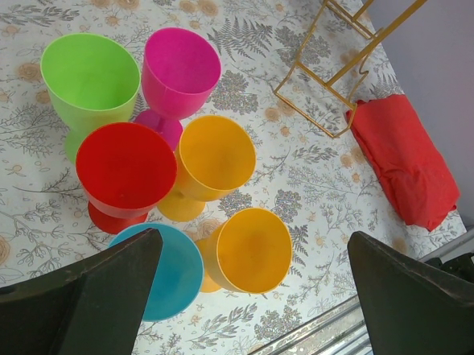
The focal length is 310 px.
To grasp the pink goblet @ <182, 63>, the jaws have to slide left.
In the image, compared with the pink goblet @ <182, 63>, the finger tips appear lower.
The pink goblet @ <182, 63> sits 38 centimetres from the camera.
